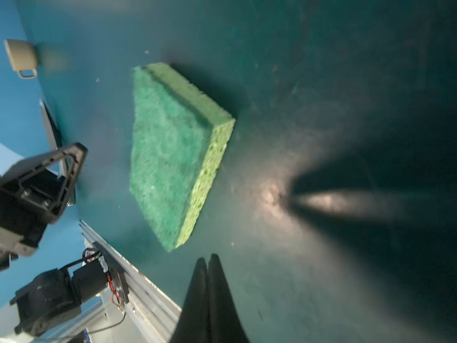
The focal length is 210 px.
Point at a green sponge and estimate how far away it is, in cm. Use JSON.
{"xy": [182, 129], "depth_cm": 11.4}
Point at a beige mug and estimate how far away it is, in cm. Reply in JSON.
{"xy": [22, 54], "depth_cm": 48.7}
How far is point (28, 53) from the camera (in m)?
0.495
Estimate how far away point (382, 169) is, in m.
0.072
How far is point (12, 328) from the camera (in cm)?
33.1
